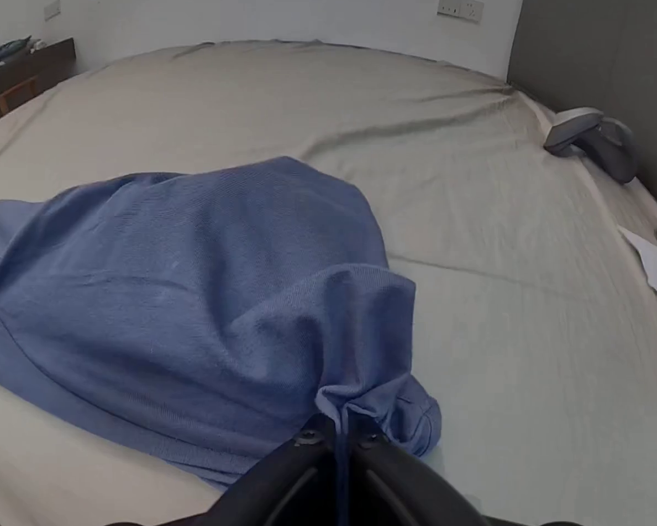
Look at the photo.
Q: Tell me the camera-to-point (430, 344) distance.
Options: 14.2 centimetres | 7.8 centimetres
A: 14.2 centimetres
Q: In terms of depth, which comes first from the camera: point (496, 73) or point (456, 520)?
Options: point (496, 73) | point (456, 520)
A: point (456, 520)
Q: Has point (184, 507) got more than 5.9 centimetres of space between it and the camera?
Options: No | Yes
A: Yes
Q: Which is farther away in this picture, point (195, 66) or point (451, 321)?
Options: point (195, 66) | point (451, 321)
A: point (195, 66)
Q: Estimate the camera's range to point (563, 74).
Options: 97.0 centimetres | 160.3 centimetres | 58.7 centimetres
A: 58.7 centimetres
